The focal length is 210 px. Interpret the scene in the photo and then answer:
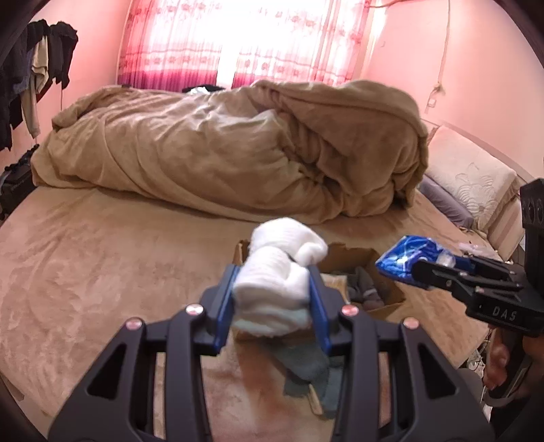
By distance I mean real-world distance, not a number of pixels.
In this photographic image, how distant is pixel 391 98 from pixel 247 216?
0.39 m

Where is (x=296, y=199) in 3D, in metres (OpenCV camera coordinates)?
(0.059, -0.046, 0.467)

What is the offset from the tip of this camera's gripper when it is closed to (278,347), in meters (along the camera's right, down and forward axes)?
(0.010, 0.117, 0.084)

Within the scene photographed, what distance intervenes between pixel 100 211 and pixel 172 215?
0.592ft

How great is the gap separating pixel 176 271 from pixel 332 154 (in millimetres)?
394

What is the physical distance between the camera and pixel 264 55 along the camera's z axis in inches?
78.91

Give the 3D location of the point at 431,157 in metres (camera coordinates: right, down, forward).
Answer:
(1.109, -0.430, 1.070)

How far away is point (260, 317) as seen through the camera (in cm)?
9.9

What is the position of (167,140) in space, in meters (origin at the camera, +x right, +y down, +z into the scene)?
(-0.221, -0.170, 0.387)

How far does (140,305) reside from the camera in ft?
0.76

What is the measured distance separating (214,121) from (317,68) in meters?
2.62

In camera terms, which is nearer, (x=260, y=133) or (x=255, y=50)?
(x=260, y=133)

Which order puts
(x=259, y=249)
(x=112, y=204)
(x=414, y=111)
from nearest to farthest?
(x=259, y=249), (x=414, y=111), (x=112, y=204)

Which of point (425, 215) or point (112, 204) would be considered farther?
point (425, 215)

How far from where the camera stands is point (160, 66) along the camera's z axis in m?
1.79

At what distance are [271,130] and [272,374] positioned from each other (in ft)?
1.37

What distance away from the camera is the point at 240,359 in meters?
0.21

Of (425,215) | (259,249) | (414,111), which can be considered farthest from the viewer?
(425,215)

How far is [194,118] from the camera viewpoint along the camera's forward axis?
1.436 ft

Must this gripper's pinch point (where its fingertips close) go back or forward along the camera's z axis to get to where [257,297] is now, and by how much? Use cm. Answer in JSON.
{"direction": "back", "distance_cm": 3.6}

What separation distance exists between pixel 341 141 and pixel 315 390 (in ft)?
1.37

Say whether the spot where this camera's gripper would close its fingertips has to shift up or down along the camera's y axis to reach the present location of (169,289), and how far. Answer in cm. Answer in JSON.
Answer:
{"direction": "down", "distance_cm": 6.8}

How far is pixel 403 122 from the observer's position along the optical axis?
316 mm

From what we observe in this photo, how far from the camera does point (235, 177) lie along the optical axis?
399 millimetres

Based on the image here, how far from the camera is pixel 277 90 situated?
43.6 cm

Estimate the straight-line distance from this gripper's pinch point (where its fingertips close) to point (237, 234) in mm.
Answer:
282
